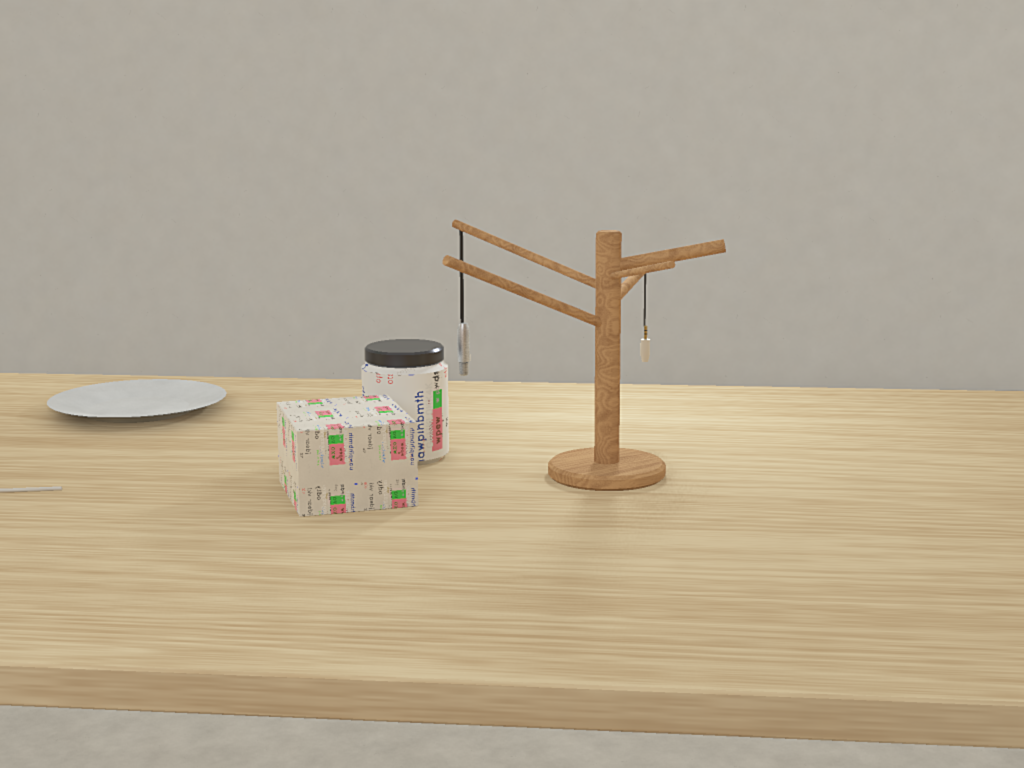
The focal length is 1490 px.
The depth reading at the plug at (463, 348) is 1.4 m.
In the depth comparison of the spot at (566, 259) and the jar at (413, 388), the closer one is the jar at (413, 388).
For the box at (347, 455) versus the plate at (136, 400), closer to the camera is the box.
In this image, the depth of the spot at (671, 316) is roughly 5.0 m.
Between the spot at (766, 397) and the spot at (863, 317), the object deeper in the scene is the spot at (863, 317).
